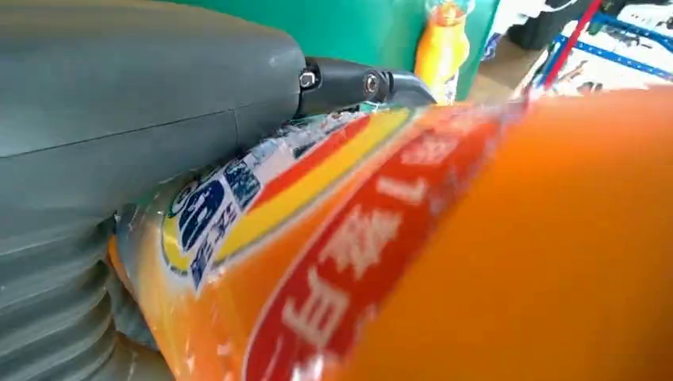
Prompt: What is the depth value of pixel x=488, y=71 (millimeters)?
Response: 871 millimeters

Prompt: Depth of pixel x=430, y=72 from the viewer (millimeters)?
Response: 493 millimeters

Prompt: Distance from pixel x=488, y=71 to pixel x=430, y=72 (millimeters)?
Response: 473 millimeters

